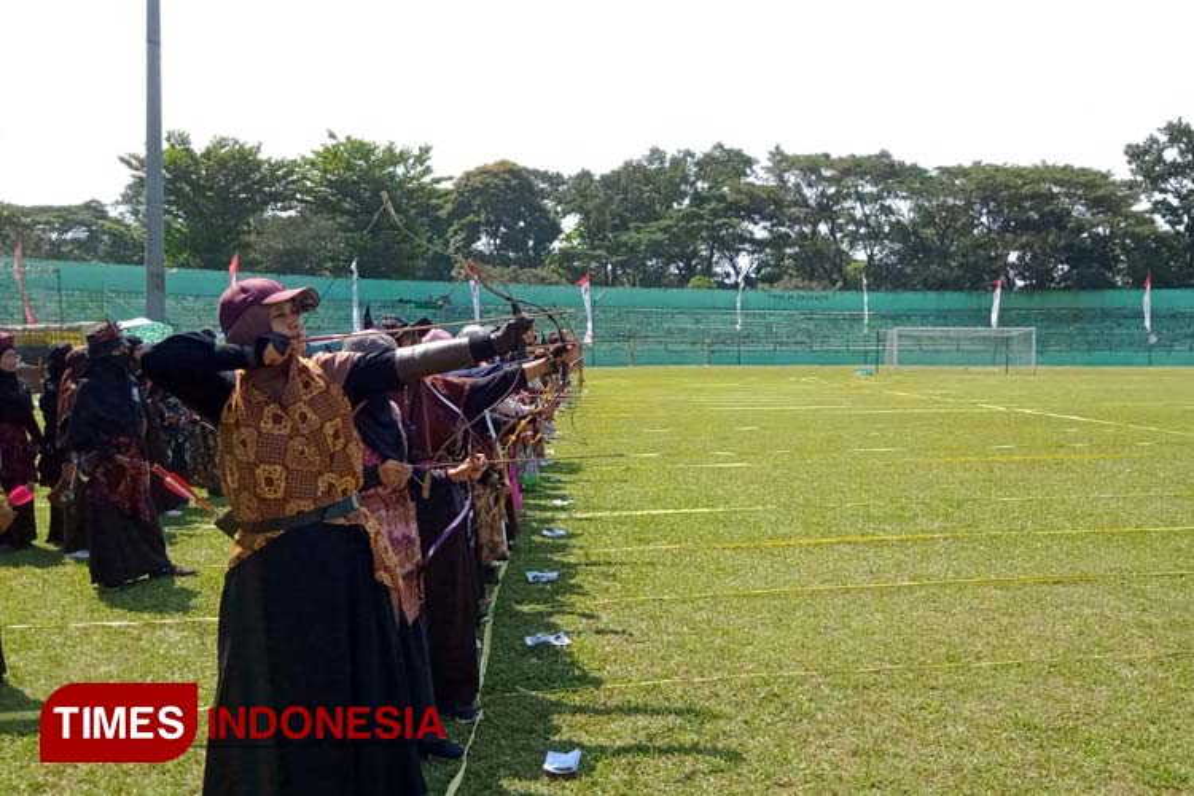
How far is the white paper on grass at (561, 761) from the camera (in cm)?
432.0
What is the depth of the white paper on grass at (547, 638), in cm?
608.2
